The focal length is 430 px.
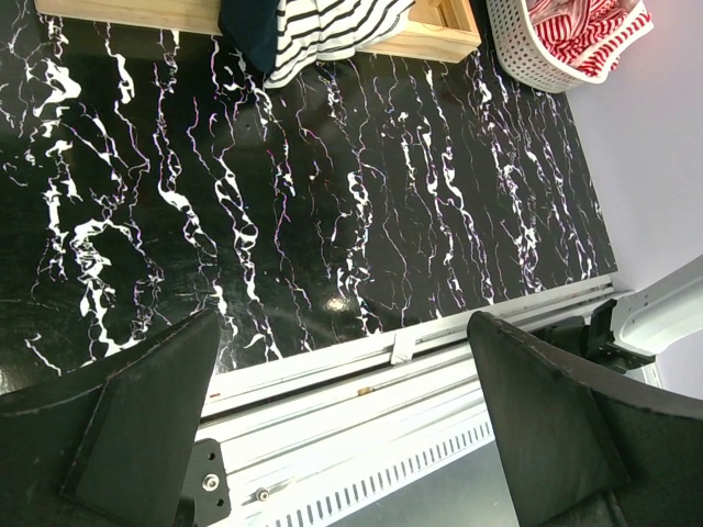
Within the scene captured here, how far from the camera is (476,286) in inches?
23.98

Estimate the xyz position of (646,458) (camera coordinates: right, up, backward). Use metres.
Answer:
(0.044, -0.029, -0.064)

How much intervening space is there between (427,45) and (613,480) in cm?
66.0

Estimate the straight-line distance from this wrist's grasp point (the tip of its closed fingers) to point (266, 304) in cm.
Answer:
30.7

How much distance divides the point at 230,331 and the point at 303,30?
1.103 ft

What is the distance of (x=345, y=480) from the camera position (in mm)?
445

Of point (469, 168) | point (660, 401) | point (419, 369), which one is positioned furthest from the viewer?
point (469, 168)

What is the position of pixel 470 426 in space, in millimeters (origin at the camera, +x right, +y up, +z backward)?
(151, -205, -548)

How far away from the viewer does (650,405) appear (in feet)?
0.230

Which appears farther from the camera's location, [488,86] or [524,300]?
[488,86]

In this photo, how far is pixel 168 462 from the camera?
0.350ft

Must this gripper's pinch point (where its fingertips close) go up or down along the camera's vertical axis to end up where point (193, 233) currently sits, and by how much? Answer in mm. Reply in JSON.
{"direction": "up", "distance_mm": 53}

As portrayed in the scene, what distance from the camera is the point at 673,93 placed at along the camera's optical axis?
0.734m

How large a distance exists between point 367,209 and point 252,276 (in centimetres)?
17.6

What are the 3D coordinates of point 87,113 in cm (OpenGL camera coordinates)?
(-24.6, 14.2, -39.2)

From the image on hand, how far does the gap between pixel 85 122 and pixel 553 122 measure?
0.773 metres

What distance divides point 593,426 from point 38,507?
94mm

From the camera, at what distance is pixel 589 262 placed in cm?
77.5

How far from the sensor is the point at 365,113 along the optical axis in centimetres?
57.0

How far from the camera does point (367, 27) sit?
1.744 ft

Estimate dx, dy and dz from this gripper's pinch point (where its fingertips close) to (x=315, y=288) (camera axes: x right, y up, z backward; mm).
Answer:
(-40, -4, -327)

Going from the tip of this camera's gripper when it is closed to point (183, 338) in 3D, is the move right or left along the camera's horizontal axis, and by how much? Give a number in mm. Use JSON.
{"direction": "left", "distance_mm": 44}

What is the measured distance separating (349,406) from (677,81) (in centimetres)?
77.8

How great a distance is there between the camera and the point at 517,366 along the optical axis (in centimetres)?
11.2

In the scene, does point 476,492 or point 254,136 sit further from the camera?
point 476,492

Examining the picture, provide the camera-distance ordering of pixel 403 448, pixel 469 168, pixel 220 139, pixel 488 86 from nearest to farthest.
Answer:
pixel 220 139
pixel 403 448
pixel 469 168
pixel 488 86

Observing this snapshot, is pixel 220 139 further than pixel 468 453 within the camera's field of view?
No
